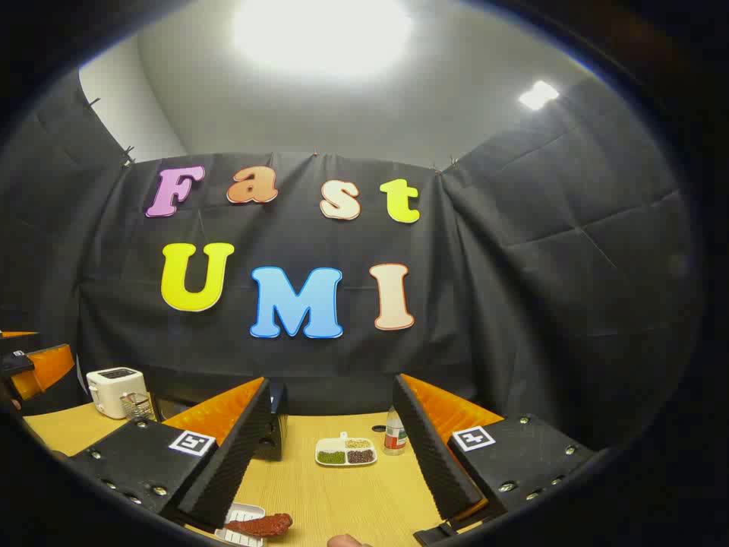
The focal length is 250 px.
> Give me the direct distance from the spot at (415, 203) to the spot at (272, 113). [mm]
~1885 millimetres
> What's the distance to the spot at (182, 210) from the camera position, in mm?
~825 millimetres
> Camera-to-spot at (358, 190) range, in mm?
~1101 millimetres
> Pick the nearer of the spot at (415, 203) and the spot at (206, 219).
The spot at (206, 219)
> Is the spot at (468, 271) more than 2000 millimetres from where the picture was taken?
Nope
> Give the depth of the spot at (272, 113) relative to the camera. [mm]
~1784 millimetres
